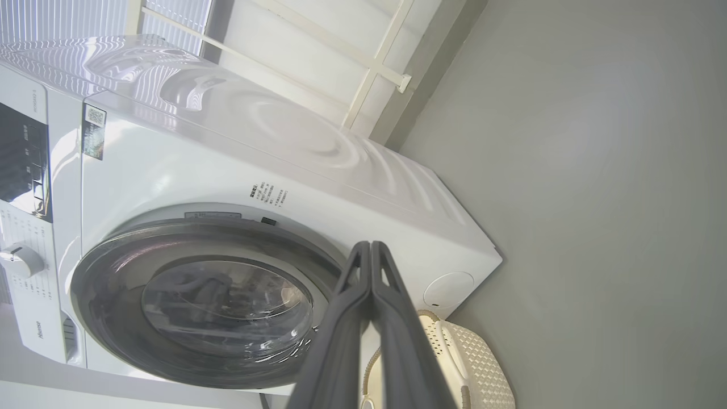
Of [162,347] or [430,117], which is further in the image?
[430,117]

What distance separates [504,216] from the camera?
0.576 m

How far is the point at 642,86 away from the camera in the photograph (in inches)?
16.01

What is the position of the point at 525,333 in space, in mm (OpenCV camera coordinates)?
(283, 220, 454)

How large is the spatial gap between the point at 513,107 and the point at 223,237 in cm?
67.9

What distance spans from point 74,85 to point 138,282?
0.273 metres

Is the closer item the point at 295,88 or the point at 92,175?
the point at 92,175

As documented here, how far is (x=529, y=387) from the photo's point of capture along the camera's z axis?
0.418 m

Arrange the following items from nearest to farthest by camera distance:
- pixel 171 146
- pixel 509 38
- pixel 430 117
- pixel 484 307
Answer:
pixel 171 146
pixel 484 307
pixel 509 38
pixel 430 117

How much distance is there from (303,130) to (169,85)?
0.720 ft

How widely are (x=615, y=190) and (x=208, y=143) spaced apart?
579 millimetres

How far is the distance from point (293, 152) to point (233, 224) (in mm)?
149

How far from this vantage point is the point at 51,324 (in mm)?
472

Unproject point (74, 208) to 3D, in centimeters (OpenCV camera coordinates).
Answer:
(-37.5, 0.7, 35.8)

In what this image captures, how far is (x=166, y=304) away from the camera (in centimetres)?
47.6

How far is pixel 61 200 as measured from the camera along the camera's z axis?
35.1 centimetres

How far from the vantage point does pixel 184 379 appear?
534mm

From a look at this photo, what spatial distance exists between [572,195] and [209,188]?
567 millimetres

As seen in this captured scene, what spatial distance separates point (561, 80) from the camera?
0.550 meters

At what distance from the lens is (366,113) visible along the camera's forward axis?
1.131 metres

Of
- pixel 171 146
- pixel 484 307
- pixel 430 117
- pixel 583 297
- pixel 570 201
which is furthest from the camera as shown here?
pixel 430 117

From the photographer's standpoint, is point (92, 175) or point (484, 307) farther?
point (484, 307)

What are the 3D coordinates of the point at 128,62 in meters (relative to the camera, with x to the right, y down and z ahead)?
(-0.347, -0.214, 0.411)
